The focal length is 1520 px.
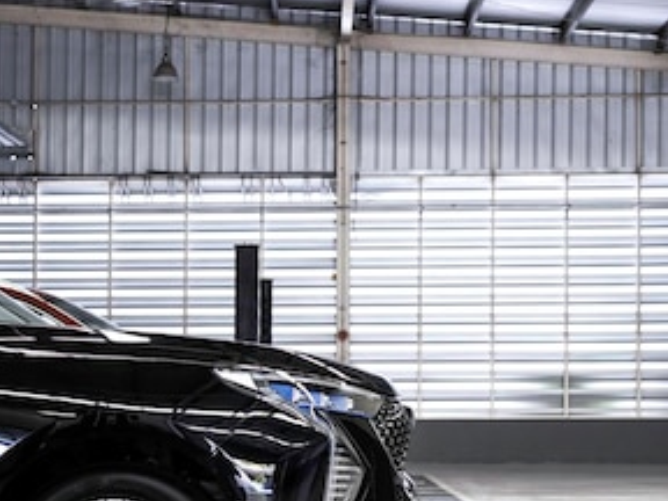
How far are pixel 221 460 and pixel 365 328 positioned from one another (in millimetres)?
19390

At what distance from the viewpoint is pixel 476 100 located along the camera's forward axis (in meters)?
24.5

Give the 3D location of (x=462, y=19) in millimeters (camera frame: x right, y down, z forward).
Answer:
(2020, -3629, 24179)

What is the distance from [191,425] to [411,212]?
19751mm

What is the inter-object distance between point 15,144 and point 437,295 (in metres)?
6.96

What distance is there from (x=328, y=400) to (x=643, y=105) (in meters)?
20.4

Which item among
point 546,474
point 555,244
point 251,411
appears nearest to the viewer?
point 251,411

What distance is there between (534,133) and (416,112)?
6.28ft

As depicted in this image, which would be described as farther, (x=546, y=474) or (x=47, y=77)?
(x=47, y=77)

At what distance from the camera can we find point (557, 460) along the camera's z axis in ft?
78.1

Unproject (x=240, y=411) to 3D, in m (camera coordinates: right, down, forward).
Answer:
(-0.29, 0.50, 4.68)

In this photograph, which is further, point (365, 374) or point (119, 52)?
point (119, 52)

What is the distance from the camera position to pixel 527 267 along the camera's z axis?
24.1m

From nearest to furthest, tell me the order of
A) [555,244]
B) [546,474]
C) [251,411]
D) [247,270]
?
[251,411] < [247,270] < [546,474] < [555,244]

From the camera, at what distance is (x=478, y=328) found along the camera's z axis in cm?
2403

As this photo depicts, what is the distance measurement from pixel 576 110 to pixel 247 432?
67.2 feet

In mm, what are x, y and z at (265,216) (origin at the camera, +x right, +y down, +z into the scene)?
(-1095, -536, 24225)

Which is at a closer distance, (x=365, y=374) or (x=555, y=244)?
(x=365, y=374)

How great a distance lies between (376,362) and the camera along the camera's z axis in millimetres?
23926

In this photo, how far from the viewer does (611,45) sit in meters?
24.3

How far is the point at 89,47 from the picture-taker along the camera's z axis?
2430cm

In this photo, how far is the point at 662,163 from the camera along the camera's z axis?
965 inches

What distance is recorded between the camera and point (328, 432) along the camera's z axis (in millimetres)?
4734
